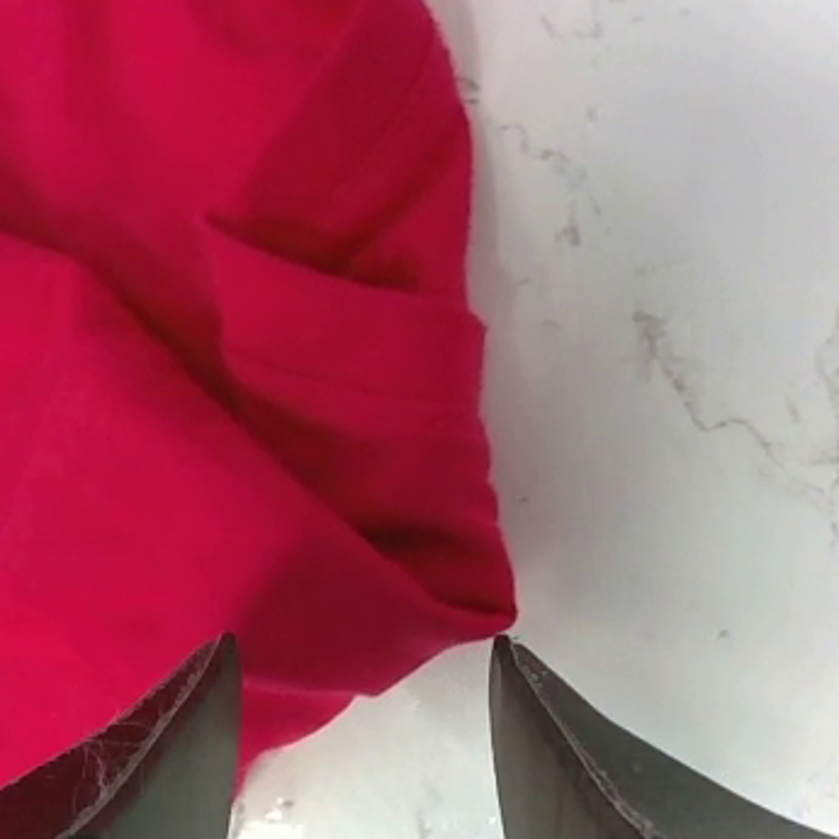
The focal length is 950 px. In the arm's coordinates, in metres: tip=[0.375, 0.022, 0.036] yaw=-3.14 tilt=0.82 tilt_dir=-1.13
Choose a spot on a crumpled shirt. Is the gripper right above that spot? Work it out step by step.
Crumpled shirt: at (42, 387)
Going straight down, the gripper lands at: (392, 649)
Error right in the picture ≈ -0.066 m
Error up in the picture ≈ 0.044 m
Picture right, in the arm's axes = (cos(yaw), sin(yaw)) = (cos(-3.14), sin(-3.14)) = (-1.000, -0.002)
Picture up, in the arm's axes = (-sin(yaw), cos(yaw)) = (0.002, -1.000)
Move = error right · picture right + error up · picture up = -0.066 · (-1.000, -0.002) + 0.044 · (0.002, -1.000) = (0.066, -0.044) m
New position = tip + move = (0.375, 0.022) + (0.066, -0.044) = (0.441, -0.022) m
Distance to move = √(0.066² + (-0.044)²) = 0.079 m
Lined up (within 0.02 m)? 0.079 ≥ 0.02, so no
